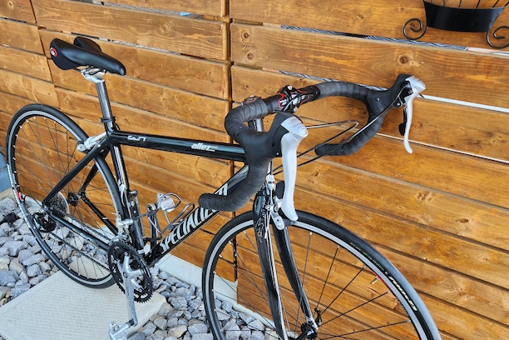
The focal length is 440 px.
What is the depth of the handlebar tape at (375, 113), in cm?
96.2
